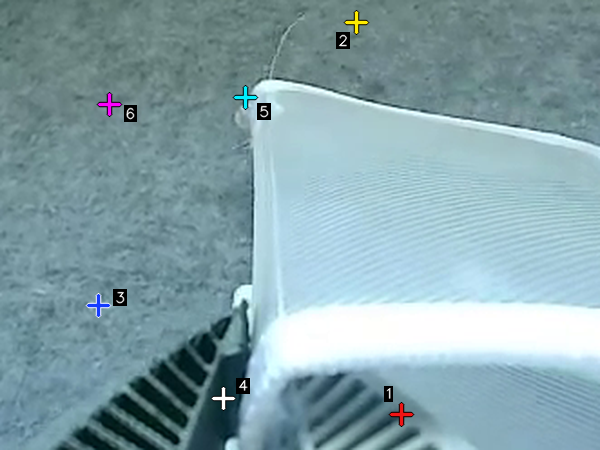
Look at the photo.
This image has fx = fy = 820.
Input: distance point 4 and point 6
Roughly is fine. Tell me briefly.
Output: Best guess: 0.24 meters.
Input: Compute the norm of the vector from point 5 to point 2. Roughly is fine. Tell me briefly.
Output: Around 0.06 meters, point to point.
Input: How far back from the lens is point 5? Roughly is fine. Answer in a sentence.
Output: The camera is 0.33 meters from point 5.
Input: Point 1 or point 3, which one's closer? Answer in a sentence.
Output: Point 1 is nearer the lens.
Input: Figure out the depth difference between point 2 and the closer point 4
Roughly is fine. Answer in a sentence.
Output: Depth difference is 0.23 meters.
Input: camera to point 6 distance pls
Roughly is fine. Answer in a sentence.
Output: It's roughly 0.34 meters from the lens.
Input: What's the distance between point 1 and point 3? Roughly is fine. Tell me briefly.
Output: Roughly 0.20 meters.
